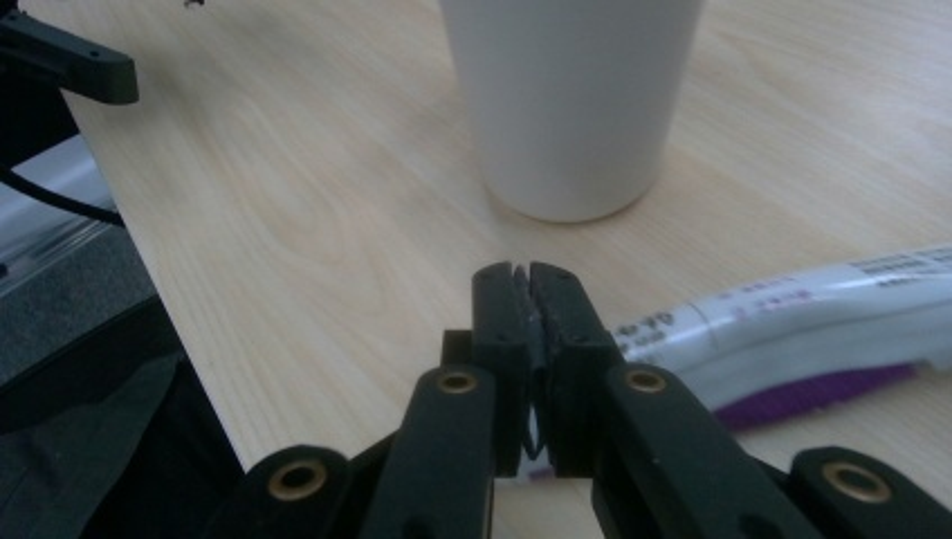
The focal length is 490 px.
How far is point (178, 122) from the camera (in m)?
0.26
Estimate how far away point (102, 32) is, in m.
0.32
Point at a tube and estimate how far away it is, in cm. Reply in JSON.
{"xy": [809, 322], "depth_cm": 11.7}
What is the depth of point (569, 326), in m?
0.08
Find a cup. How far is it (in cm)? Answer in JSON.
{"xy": [573, 102], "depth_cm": 13.0}
